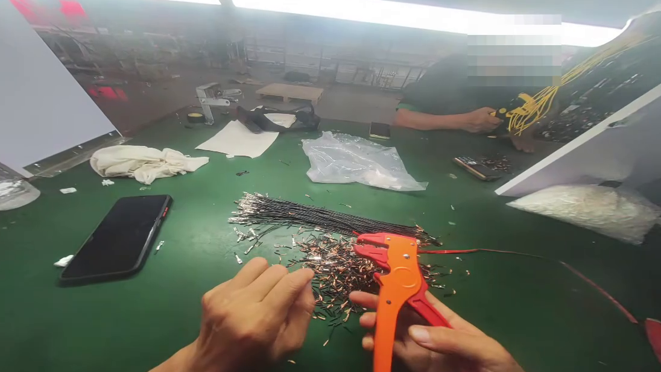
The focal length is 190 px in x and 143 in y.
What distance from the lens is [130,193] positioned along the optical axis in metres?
0.306

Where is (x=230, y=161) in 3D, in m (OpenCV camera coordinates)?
(-0.244, -0.079, 0.446)

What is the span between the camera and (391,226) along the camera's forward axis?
338 mm

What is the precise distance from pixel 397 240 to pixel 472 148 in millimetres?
716

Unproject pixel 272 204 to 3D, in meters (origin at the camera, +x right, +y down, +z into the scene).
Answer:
(-0.105, 0.045, 0.331)

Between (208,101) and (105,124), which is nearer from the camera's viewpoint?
(105,124)

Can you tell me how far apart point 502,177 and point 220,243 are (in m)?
0.719

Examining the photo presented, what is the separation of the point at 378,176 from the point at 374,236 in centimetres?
22.7

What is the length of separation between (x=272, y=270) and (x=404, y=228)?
10.12 inches

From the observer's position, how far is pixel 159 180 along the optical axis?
35.8 cm

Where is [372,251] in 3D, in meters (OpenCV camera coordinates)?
(0.047, 0.100, 0.216)

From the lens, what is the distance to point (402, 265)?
20.4 centimetres

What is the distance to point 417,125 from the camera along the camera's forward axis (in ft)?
2.704

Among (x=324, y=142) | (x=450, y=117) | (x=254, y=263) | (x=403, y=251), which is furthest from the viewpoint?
(x=450, y=117)

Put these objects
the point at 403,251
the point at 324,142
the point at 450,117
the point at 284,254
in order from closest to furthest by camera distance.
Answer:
the point at 403,251 → the point at 284,254 → the point at 324,142 → the point at 450,117

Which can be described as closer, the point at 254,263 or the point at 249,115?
the point at 254,263

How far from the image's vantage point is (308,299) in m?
0.146

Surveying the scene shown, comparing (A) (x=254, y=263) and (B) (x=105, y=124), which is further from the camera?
(B) (x=105, y=124)

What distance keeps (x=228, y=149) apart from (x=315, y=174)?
26.2cm

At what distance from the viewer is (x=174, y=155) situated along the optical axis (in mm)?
380

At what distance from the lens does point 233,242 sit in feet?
0.876

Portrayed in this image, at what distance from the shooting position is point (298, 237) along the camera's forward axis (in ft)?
0.965

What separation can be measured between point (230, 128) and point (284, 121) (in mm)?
190
